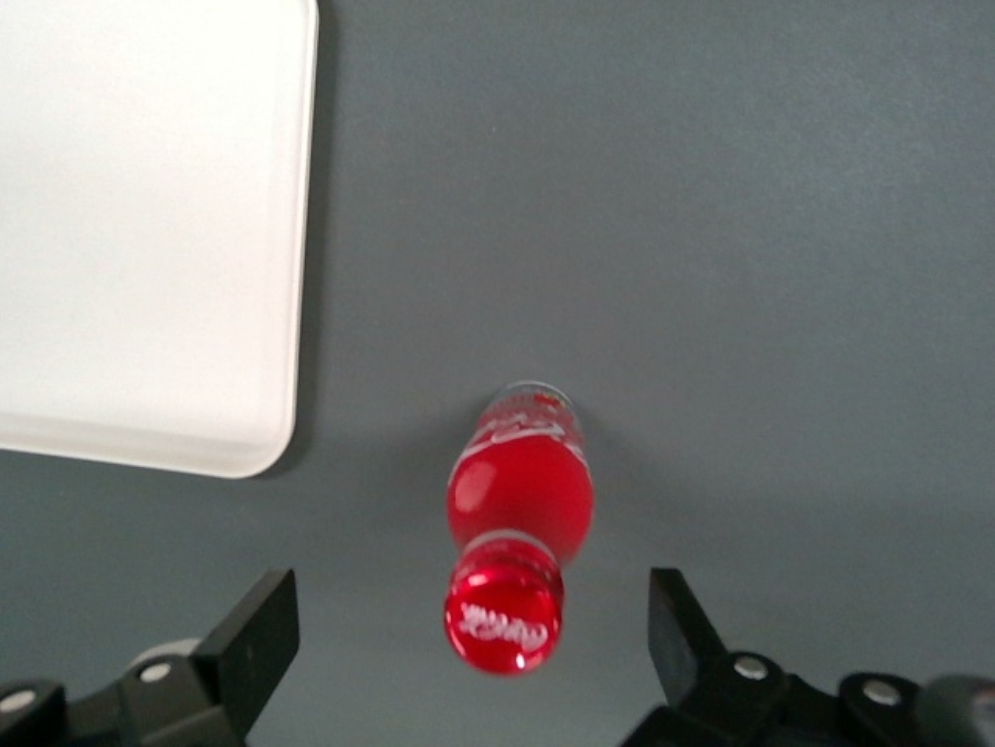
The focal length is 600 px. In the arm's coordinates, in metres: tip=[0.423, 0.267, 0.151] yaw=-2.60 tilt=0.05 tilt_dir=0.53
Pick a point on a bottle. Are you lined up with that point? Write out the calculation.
Bottle: at (520, 498)
Going straight down, the gripper lands at: (467, 580)
Error right in the image ~ 0.013 m
Error up in the image ~ 0.010 m
Image right, in the arm's axes = (cos(yaw), sin(yaw)) = (cos(-2.60), sin(-2.60)) = (-0.857, -0.516)
Image up, in the arm's axes = (-sin(yaw), cos(yaw)) = (0.516, -0.857)
Move = error right * image right + error up * image up = 0.013 * (-0.857, -0.516) + 0.010 * (0.516, -0.857) = (-0.006, -0.015) m
New position = tip + move = (0.423, 0.267) + (-0.006, -0.015) = (0.417, 0.252) m
Length of the move = sqrt((-0.006)**2 + (-0.015)**2) = 0.016 m
Lined up (within 0.02 m)? 0.016 < 0.02, so yes
